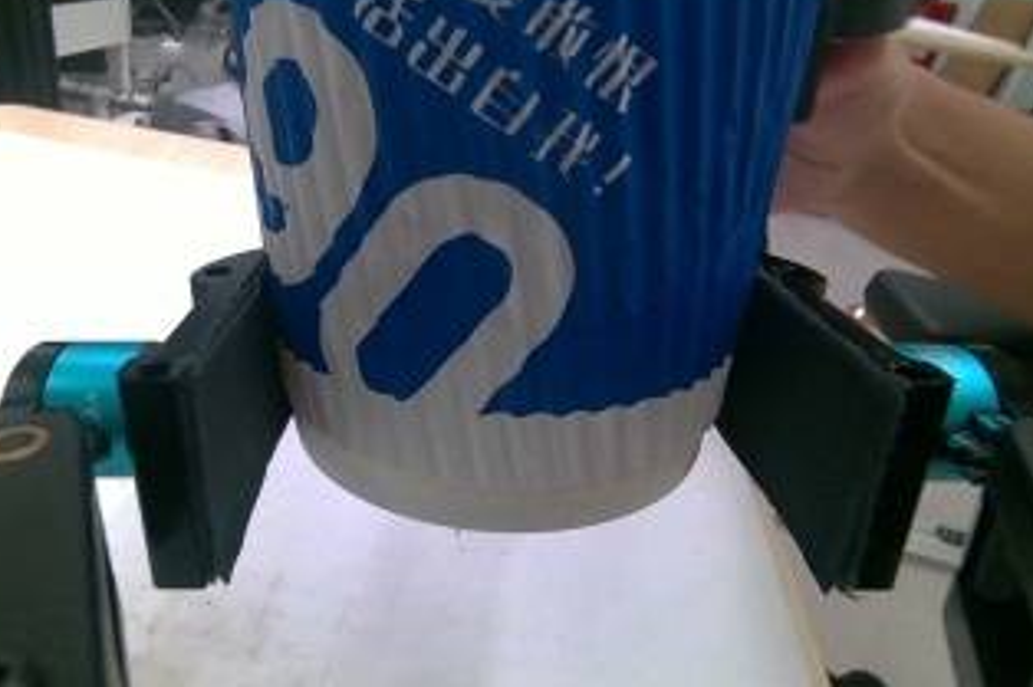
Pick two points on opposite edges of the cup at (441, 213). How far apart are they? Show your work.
True size ≈ 5.8 cm
Endpoints: (261, 213), (764, 213)
Apparent size = 764 - 261 = 503 px
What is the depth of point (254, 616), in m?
0.21
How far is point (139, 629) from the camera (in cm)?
20.0
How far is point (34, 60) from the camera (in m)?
1.20
